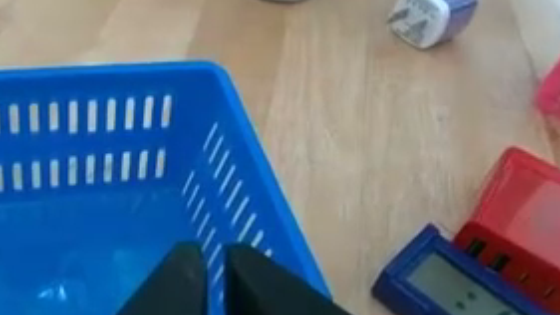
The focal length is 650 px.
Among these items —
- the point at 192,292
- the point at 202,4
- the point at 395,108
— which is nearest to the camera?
the point at 192,292

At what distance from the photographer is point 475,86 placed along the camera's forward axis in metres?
0.38

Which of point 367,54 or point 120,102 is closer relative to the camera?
point 120,102

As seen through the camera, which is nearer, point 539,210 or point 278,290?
point 278,290

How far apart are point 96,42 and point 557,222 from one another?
22.3 cm

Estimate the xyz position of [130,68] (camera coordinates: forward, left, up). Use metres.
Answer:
(0.228, 0.054, 0.032)

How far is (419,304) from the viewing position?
0.25 metres

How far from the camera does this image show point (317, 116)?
1.071ft

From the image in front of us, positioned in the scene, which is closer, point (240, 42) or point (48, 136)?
point (48, 136)

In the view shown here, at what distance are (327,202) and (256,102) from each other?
0.07m

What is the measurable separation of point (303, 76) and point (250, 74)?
0.095ft

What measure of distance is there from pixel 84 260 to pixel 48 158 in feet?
0.13

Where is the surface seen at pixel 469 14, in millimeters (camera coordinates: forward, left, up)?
(395, -105, 81)

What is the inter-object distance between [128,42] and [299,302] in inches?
10.77

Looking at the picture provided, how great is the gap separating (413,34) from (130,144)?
205mm

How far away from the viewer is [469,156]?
1.092 feet

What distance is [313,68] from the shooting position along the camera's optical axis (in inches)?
13.94

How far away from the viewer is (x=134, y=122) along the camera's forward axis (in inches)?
9.43

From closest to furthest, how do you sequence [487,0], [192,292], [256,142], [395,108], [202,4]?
1. [192,292]
2. [256,142]
3. [395,108]
4. [202,4]
5. [487,0]

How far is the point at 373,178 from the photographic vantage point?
1.000 ft

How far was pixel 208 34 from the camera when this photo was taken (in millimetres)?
353

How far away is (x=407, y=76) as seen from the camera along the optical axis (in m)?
0.37

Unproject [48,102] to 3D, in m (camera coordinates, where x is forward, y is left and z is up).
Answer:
(0.221, 0.083, 0.020)
